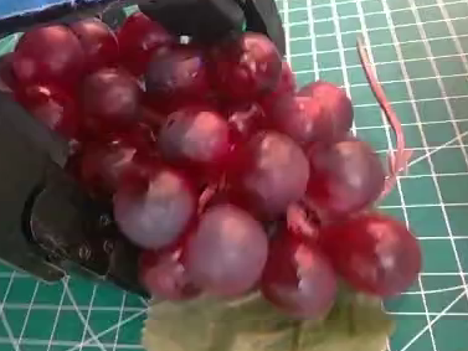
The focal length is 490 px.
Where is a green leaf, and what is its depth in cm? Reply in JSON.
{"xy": [258, 350], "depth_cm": 12.2}
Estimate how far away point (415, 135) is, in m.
0.16
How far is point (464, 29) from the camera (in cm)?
18.7
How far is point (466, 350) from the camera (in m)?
0.11
